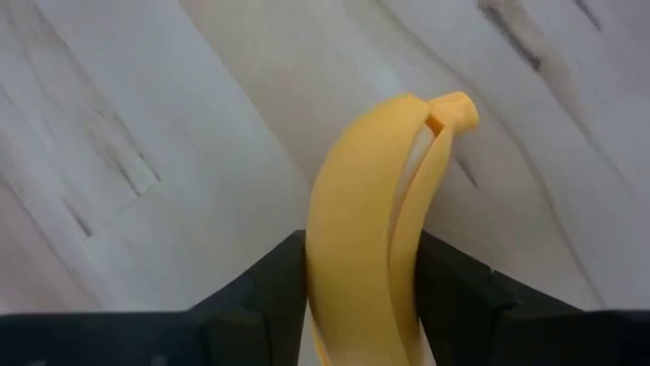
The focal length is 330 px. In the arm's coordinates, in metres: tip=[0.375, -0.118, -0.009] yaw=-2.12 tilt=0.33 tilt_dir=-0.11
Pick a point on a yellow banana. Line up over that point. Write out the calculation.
Yellow banana: at (371, 224)
Spot straight below the gripper: (358, 241)
Error right in the image ~ 0.005 m
Error up in the image ~ 0.011 m
Image right, in the arm's axes = (cos(yaw), sin(yaw)) = (cos(-2.12), sin(-2.12)) = (-0.522, -0.853)
Image up, in the arm's axes = (-sin(yaw), cos(yaw)) = (0.853, -0.522)
Move = error right * image right + error up * image up = 0.005 * (-0.522, -0.853) + 0.011 * (0.853, -0.522) = (0.007, -0.010) m
New position = tip + move = (0.375, -0.118) + (0.007, -0.010) = (0.382, -0.128) m
Distance to move = sqrt(0.007**2 + (-0.010)**2) = 0.012 m
Lined up already (within 0.02 m)? 0.012 < 0.02, so yes
